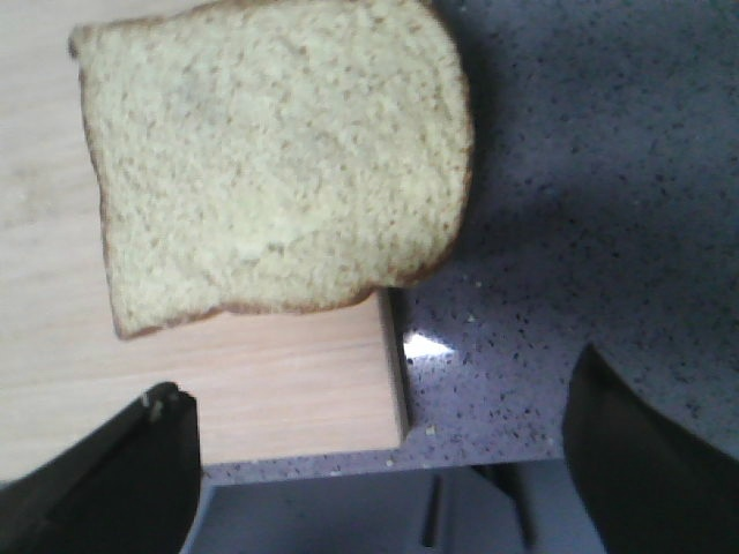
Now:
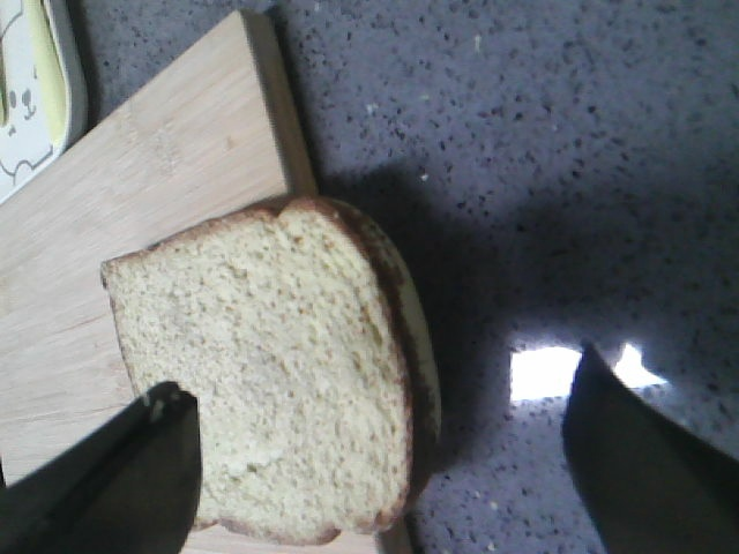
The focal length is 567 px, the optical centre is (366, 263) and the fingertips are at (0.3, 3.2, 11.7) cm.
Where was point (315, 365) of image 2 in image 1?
[377, 138]
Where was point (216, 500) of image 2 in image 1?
[218, 286]
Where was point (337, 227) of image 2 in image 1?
[428, 12]
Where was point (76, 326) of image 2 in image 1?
out of view
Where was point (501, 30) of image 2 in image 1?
out of view
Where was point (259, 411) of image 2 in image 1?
[298, 186]
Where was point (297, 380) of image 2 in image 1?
[353, 153]
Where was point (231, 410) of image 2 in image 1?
[259, 189]
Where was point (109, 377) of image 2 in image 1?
[12, 188]
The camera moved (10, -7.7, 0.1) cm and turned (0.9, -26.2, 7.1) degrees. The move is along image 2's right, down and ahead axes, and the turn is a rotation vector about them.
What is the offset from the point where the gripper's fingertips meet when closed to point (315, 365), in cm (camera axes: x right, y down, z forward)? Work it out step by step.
Match in image 1: (377, 138)
Lens distortion: small
With the camera's turn undone = (377, 138) rotated by (-0.9, 26.2, -7.1) degrees = (639, 115)
Parallax in x = 639 - 315 = 324 px
Pixels from centre = 639 - 366 = 273 px
Depth = (focal length · move right - pixels from centre · move ahead) / parallax = (567 · 10 - 273 · 0.1) / 324 = (5670 - 27.3) / 324 = 5642.7 / 324 = 17.4 cm
Right of the camera = (x - centre x) · depth / focal length = (315 - 366) · 17.4 / 567 = -1.6 cm
Down from the camera = (y - centre y) · depth / focal length = (365 - 263) · 17.4 / 567 = 3.1 cm
Offset = (right, down, depth) - fingertips = (-1.6, 3.1, 17.4) - (0.3, 3.2, 11.7) = (-1.9, -0.1, 5.7) cm
Would the fingertips close on that exact spot? no
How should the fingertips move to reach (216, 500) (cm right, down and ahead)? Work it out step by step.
Match in image 1: (218, 286)
Lens distortion: small
With the camera's turn undone = (218, 286) rotated by (-0.9, 26.2, -7.1) degrees = (486, 296)
Parallax in x = 486 - 216 = 270 px
Pixels from centre = 486 - 366 = 120 px
Depth = (focal length · move right - pixels from centre · move ahead) / parallax = (567 · 10 - 120 · 0.1) / 270 = (5670 - 12) / 270 = 5658 / 270 = 21.0 cm
Right of the camera = (x - centre x) · depth / focal length = (216 - 366) · 21.0 / 567 = -5.6 cm
Down from the camera = (y - centre y) · depth / focal length = (500 - 263) · 21.0 / 567 = 8.8 cm
Offset = (right, down, depth) - fingertips = (-5.6, 8.8, 21.0) - (0.3, 3.2, 11.7) = (-5.9, 5.6, 9.3) cm
Would the fingertips close on that exact spot? no
